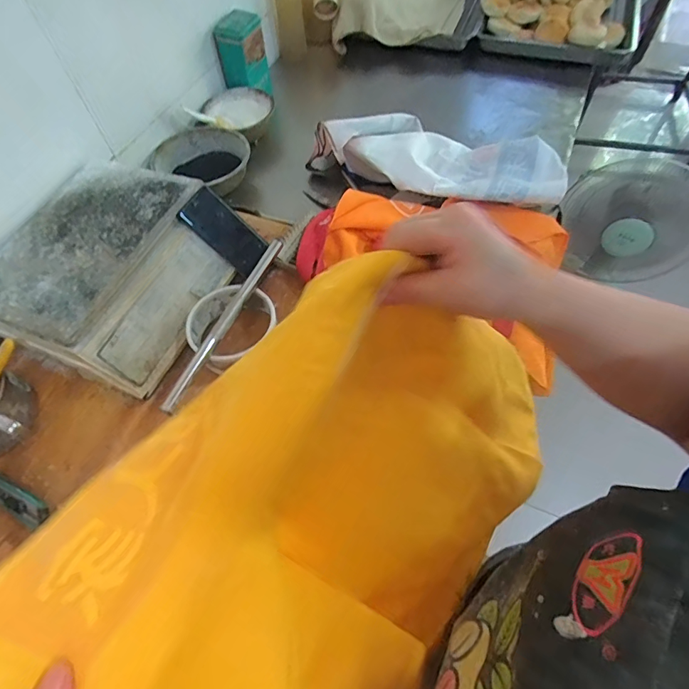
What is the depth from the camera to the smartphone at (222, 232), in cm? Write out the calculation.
Edges: (188, 199), (258, 262)
True size across the line of sight ≈ 14.9 cm
Size in pixels = sqrt((258 - 188)^2 + (262 - 199)^2) = 94 px
Focal length ≈ 440 px
Distance from the camera = focal length * true size / size in pixels = 440 * 14.9 / 94 = 69.7 cm
